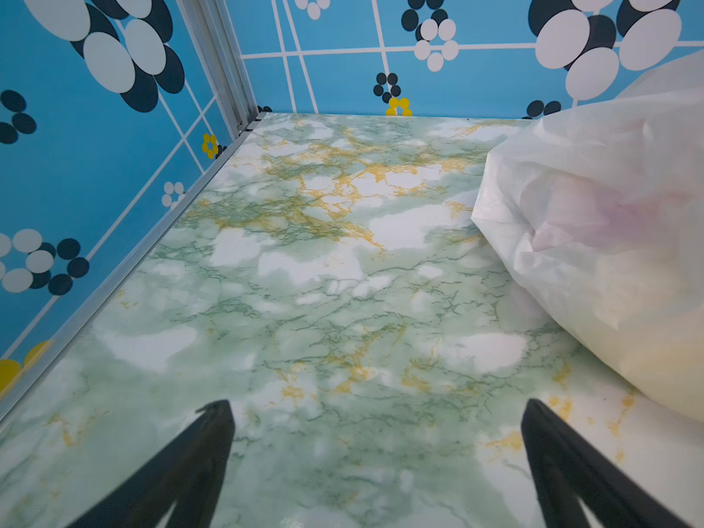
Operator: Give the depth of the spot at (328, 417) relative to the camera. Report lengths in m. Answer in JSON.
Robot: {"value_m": 0.17}
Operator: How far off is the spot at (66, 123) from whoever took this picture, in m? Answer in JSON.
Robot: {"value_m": 0.26}
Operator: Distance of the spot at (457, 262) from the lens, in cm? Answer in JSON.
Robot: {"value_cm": 22}
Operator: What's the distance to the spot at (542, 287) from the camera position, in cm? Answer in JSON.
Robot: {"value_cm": 16}
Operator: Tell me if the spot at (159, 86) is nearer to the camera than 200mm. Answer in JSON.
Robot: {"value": false}
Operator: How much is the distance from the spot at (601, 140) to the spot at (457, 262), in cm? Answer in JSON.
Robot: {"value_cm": 11}
